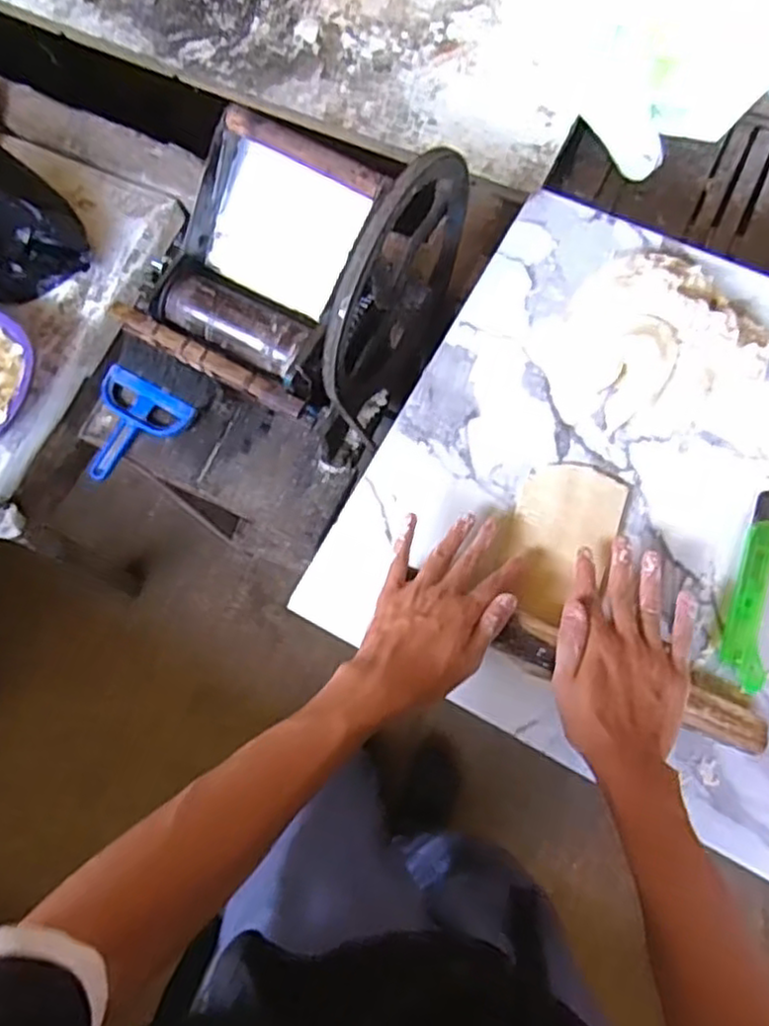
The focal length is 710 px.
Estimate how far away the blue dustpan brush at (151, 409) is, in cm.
90.6
